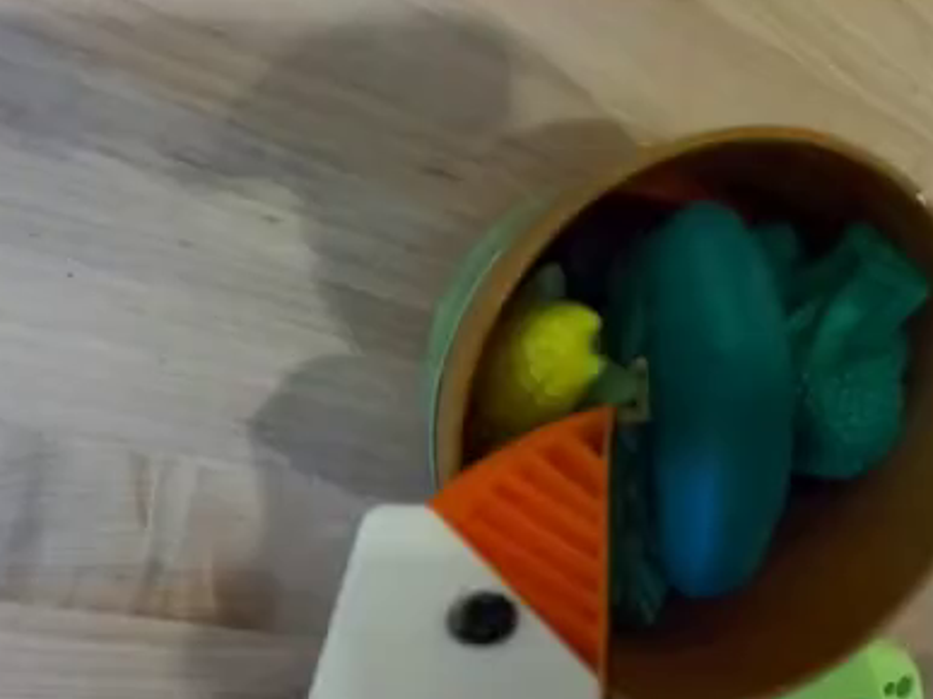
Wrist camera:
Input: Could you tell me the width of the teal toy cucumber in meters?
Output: roughly 0.032m
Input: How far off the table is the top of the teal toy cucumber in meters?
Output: It reaches 0.112m.
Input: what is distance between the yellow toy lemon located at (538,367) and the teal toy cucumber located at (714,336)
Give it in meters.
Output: Straight line: 0.038m.
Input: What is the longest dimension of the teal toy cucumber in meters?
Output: close to 0.087m
